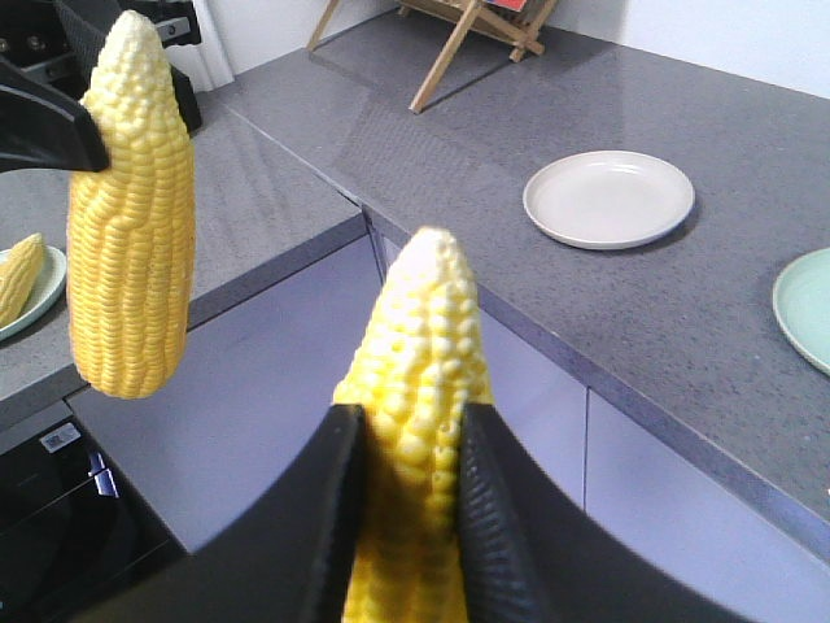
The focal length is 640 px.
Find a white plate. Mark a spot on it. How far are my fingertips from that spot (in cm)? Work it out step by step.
Where the fingertips would meet: at (415, 452), depth ≈ 12.0 cm
White plate: at (610, 197), depth ≈ 82.8 cm
Ahead = object depth - fingertip depth = 82.8 - 12.0 = 70.8 cm
Right of the fingertips ≈ 25.0 cm
Down from the fingertips ≈ -15.2 cm
Straight-line distance = sqrt(ahead^2 + right^2 + down^2) = sqrt(70.8^2 + 25.0^2 + (-15.2)^2) = 76.6 cm
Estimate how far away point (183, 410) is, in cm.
93.3
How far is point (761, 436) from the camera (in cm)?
54.7
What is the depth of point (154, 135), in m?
0.214
